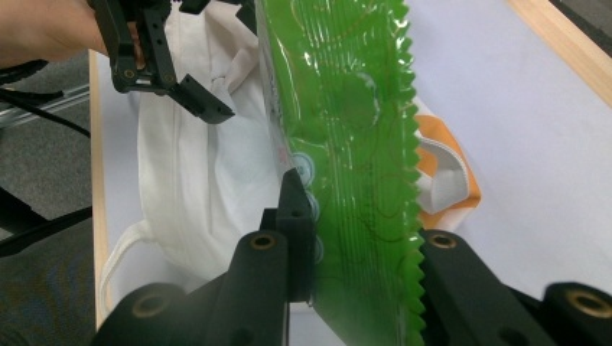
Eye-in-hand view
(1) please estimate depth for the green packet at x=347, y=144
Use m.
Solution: Approximately 0.073 metres
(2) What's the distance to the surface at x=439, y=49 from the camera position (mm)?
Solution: Approximately 354 millimetres
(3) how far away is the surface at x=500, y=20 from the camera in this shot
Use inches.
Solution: Approximately 14.4 inches
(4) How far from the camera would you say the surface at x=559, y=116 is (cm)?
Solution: Approximately 30.7 centimetres
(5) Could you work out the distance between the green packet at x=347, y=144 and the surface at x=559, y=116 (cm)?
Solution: Approximately 33.9 centimetres
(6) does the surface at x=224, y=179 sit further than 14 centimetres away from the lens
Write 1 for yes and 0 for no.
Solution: 1
